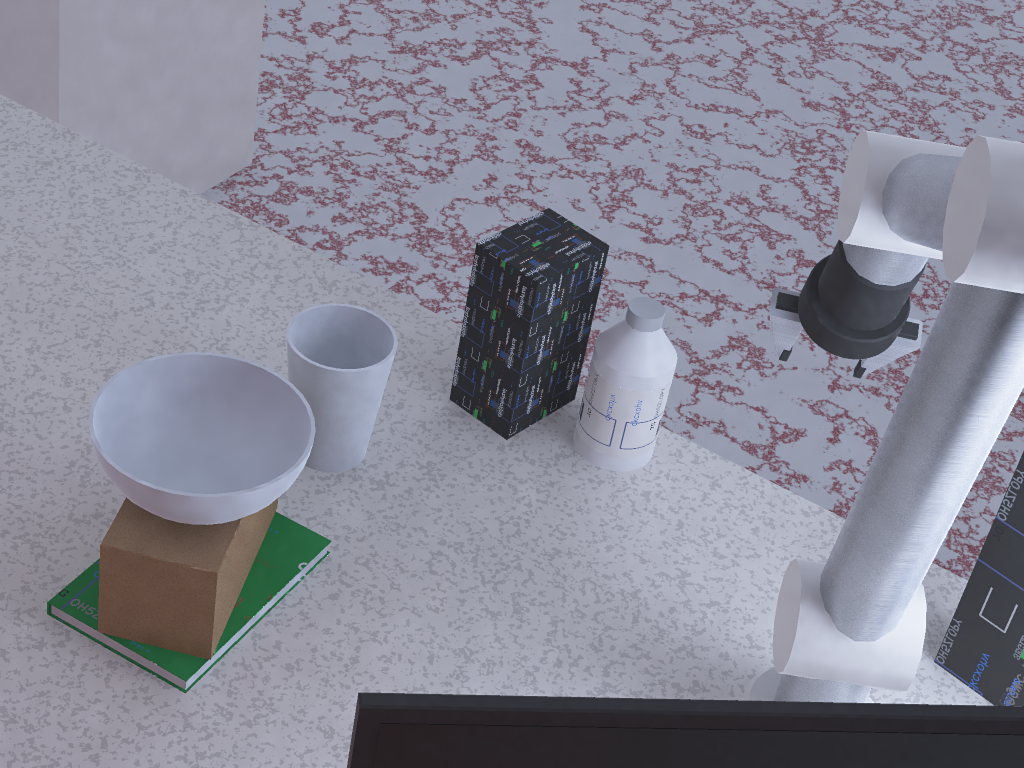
What is the Euclidean distance between the bowl at pixel (x=201, y=435) and the box at pixel (x=527, y=321), in cm? No need to be exact. Spell it out.
twenty-nine centimetres
Camera-to-surface at (x=888, y=172) range, in cm? No need to be exact. Spell it out.
one hundred twenty-five centimetres
What's the distance between the bottle at pixel (x=626, y=390) and the surface at (x=237, y=485), in cm? No need to be exact. Spell it out.
thirty-five centimetres
Say the depth of the cup at pixel (x=336, y=389). Answer in cm. No need to be exact. Spell it out.
one hundred forty-four centimetres
how far the cup at pixel (x=336, y=389) from the surface at (x=988, y=631)
Answer in cm. No need to be exact. Spell it out.
fifty-two centimetres
Looking at this photo, would you say the surface at (x=968, y=151) is nearer to the camera than the bottle at pixel (x=626, y=390)? (Y/N)
Y
Need depth of the surface at (x=988, y=631) from the camera. Answer in cm. No need to be exact. Spell it out.
one hundred thirty-nine centimetres
